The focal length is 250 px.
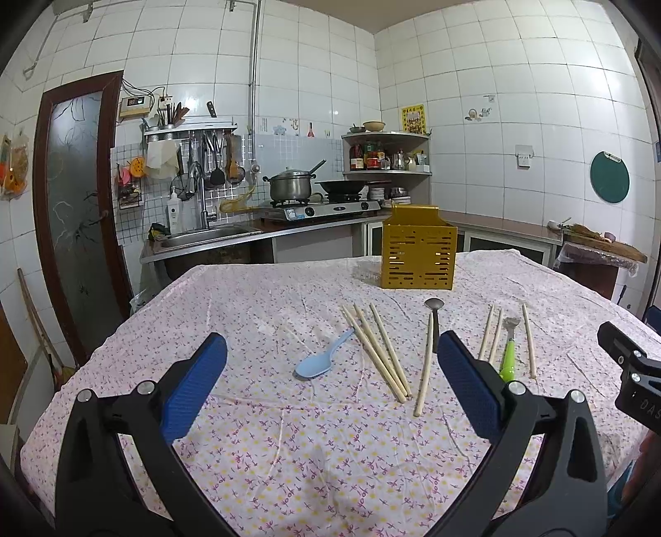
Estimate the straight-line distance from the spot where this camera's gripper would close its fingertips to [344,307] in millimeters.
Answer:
303

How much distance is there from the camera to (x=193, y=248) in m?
0.95

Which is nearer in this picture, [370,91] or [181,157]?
[181,157]

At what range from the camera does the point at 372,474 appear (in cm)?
14.8

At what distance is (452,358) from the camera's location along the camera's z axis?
0.09 meters

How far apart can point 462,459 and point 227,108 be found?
189.4 cm

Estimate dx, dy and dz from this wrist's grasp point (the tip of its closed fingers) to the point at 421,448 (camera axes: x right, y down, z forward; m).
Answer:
(0.079, 0.125, 0.036)

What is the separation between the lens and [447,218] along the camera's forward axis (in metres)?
1.49

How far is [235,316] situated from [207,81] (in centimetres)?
166.8

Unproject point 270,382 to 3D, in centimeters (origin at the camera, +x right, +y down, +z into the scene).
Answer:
(-6.6, 13.4, 25.9)

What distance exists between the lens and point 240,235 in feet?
3.60

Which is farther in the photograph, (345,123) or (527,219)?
(345,123)

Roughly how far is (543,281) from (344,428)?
0.59 meters

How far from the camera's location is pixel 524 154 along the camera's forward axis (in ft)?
4.29

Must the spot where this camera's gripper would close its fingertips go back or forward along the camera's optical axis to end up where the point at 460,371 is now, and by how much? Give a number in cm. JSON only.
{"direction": "back", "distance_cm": 4.7}

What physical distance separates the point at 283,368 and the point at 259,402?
65 millimetres

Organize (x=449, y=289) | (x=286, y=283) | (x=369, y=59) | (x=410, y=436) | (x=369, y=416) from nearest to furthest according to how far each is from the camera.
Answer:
(x=410, y=436)
(x=369, y=416)
(x=449, y=289)
(x=286, y=283)
(x=369, y=59)

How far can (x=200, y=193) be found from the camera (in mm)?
1320

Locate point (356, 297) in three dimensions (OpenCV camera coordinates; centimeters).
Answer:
(4.9, 6.3, 47.5)

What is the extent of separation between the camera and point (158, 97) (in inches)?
41.43

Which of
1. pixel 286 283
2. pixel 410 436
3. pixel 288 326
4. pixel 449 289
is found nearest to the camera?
pixel 410 436

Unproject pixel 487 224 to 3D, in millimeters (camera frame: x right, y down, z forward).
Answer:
(921, -226, 1283)

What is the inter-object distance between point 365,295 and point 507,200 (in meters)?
1.70

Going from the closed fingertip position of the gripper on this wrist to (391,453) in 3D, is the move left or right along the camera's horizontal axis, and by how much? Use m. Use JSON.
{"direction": "right", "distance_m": 0.052}

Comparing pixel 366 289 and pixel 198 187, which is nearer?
pixel 366 289

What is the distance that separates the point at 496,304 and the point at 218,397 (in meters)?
0.47

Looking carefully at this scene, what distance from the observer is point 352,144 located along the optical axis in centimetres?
204.1
